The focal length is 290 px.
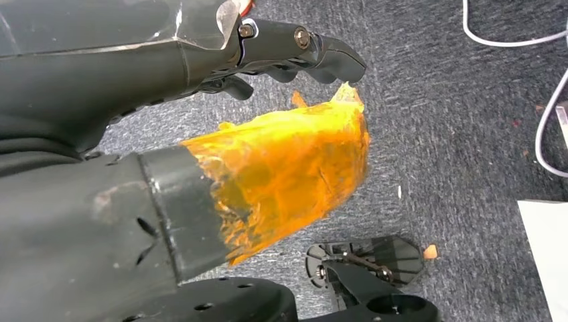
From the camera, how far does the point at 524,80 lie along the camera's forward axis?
1.621ft

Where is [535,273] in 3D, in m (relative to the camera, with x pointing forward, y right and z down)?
(0.469, 0.411, 0.180)

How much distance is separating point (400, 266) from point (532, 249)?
0.208 m

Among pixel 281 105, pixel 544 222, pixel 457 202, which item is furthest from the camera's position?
pixel 281 105

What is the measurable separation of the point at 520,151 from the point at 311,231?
0.413m

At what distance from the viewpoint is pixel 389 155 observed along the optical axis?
583 millimetres

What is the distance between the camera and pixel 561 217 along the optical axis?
36.2 cm

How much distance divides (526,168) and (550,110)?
0.102 metres

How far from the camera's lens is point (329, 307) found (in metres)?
0.615

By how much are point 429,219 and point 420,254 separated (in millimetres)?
67

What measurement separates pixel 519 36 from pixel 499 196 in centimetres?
28.2

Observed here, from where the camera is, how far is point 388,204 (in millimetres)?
577

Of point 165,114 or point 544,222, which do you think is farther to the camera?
point 165,114

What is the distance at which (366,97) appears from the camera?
614 mm

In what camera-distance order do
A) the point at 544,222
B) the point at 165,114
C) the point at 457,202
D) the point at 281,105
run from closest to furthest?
1. the point at 544,222
2. the point at 457,202
3. the point at 281,105
4. the point at 165,114

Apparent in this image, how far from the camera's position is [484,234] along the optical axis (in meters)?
0.503

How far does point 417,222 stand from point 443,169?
110mm

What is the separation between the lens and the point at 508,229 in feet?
1.602

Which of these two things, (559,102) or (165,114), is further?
(165,114)

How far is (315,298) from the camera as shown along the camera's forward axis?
628mm

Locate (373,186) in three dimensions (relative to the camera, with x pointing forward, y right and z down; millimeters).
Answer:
(591, 182, 47)

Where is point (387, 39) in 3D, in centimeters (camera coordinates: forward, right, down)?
(60.5, 21.7, -25.9)

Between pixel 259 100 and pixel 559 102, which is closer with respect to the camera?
pixel 559 102
